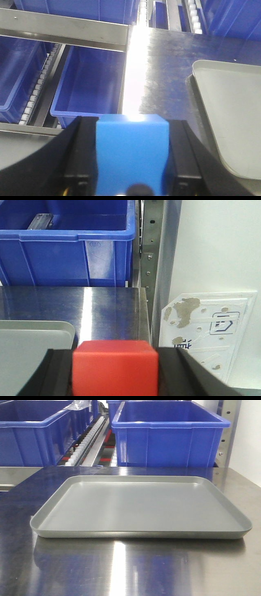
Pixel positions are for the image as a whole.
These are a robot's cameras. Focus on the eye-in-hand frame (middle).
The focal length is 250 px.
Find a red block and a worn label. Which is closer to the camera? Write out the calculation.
Red block: pixel (115, 384), depth ≈ 9.3 cm
Worn label: pixel (210, 331), depth ≈ 93.5 cm
Comparison: 9.3 < 93.5
Closer to the camera: red block
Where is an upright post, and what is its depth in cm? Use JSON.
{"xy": [152, 250], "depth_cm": 67.9}
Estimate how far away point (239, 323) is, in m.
0.921
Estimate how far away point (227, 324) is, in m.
0.920
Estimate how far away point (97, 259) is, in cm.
55.2
